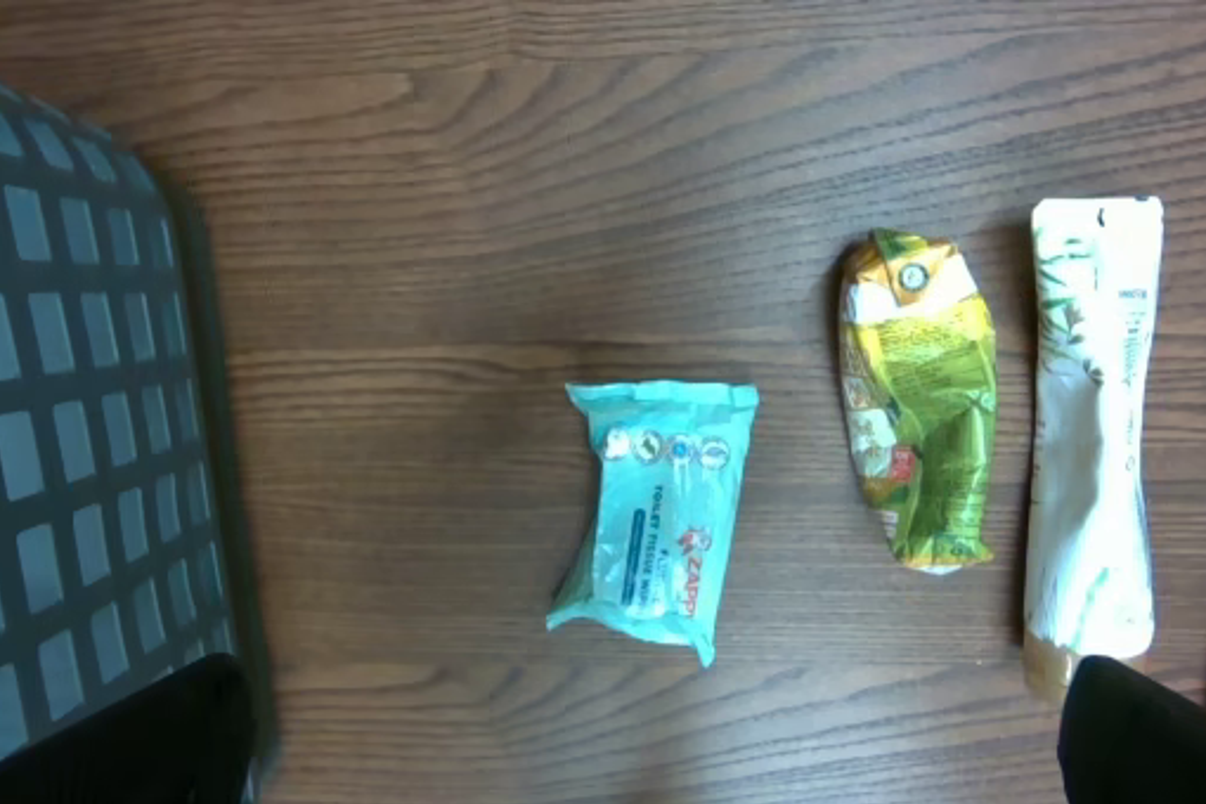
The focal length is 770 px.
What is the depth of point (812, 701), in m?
0.38
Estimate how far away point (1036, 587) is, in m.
0.33
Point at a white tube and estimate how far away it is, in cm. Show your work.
Pixel: (1091, 613)
Edge pixels: (1035, 448), (1139, 449)
Span in the image = sqrt((1139 - 1035)^2 + (449 - 448)^2) = 104 px
True span: about 4.4 cm
Depth = focal length * true span / span in the image = 770 * 4.4 / 104 = 32.6 cm
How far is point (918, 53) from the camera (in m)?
0.32
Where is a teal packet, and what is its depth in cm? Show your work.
Pixel: (670, 426)
Edge pixels: (640, 640), (664, 381)
Span in the image = sqrt((664 - 640)^2 + (640 - 381)^2) = 260 px
True span: about 12.6 cm
Depth = focal length * true span / span in the image = 770 * 12.6 / 260 = 37.3 cm
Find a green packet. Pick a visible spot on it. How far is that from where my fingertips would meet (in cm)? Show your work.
Where the fingertips would meet: pixel (635, 700), depth: about 9.5 cm
Green packet: pixel (916, 322), depth: about 29.3 cm
Ahead = object depth - fingertip depth = 29.3 - 9.5 = 19.8 cm
Right of the fingertips: about 10.5 cm
Down from the fingertips: about -7.4 cm
Straight-line distance = sqrt(ahead^2 + right^2 + down^2) = sqrt(19.8^2 + 10.5^2 + (-7.4)^2) = 23.6 cm
